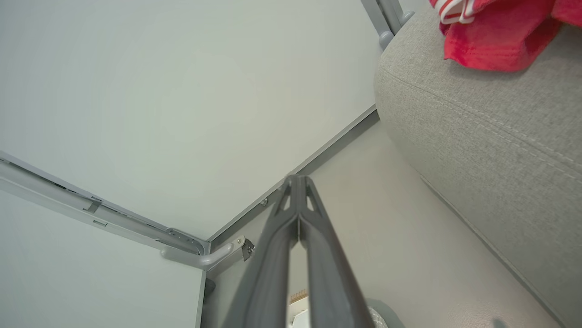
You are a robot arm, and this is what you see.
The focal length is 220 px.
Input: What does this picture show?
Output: A grey gripper reaches into a scene with a rounded grey upholstered piece holding some cloth, beside pale panels with metal edges.
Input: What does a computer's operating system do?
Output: It manages the computer's hardware and lets other programs run on it.
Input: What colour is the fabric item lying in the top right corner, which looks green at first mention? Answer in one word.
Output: Red
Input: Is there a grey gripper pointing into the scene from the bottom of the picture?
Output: Yes, there is.
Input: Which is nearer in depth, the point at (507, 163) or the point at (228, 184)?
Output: The point at (507, 163).
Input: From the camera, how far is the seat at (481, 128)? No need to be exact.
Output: 8 inches.
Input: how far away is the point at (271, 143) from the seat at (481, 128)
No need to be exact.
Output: 22 inches.
